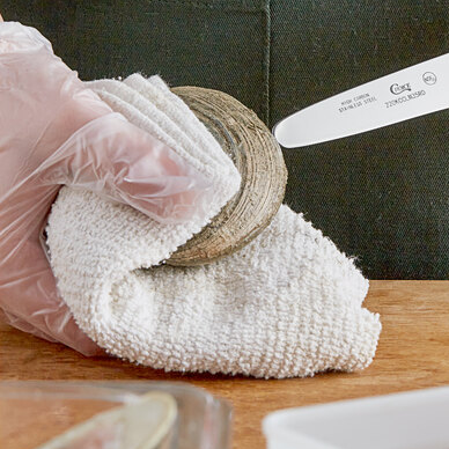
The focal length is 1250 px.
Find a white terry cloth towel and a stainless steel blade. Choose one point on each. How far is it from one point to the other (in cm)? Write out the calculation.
White terry cloth towel: pixel (211, 300), depth ≈ 49.4 cm
Stainless steel blade: pixel (384, 102), depth ≈ 52.8 cm
Gap across the image ≈ 10.6 cm
Depth gap = 52.8 − 49.4 = 3.4 cm
Distance = √(gap across the image² + depth gap²) = √(10.6² + 3.4²) = 11.1 cm
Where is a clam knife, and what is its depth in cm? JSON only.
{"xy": [447, 80], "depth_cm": 53.2}
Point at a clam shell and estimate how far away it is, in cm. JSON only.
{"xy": [250, 168], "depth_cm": 49.2}
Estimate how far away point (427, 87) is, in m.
0.531
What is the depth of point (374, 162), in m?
0.624
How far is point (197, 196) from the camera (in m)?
0.469
